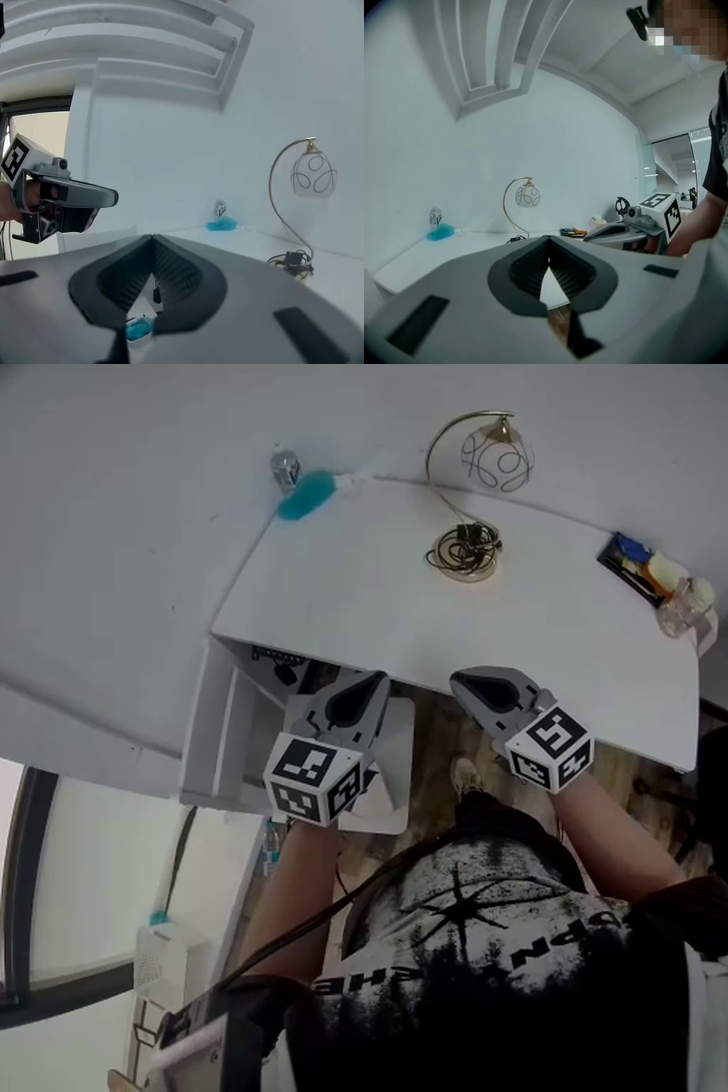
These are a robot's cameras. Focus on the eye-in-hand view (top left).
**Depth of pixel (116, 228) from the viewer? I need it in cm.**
54.2 cm, roughly.

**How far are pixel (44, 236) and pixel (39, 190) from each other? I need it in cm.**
Close to 7.0 cm.

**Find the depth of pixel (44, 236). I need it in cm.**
The camera is 11.4 cm from pixel (44, 236).

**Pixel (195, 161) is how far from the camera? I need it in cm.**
Around 82.3 cm.

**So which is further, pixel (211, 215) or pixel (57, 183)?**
Probably pixel (211, 215).

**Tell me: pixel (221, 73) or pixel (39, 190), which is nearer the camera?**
Pixel (39, 190) is closer.

